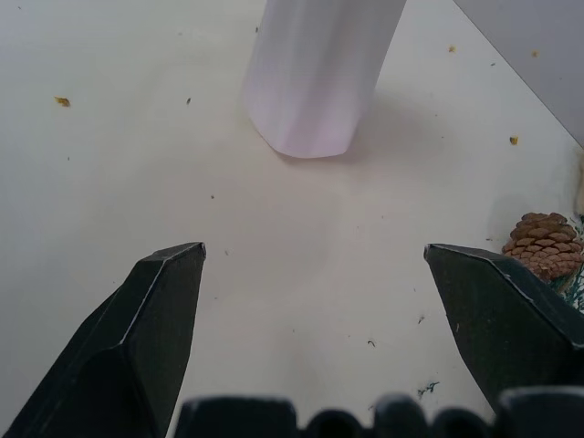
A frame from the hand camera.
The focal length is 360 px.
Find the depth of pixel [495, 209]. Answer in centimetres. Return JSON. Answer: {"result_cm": 25.4}
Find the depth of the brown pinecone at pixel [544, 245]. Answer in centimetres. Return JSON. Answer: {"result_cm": 21.3}
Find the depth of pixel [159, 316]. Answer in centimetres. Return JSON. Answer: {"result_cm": 6.9}
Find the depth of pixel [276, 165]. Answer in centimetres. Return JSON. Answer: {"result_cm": 22.7}
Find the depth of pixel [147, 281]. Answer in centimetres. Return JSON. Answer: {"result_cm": 7.0}
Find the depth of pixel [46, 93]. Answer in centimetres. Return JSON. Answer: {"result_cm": 21.3}
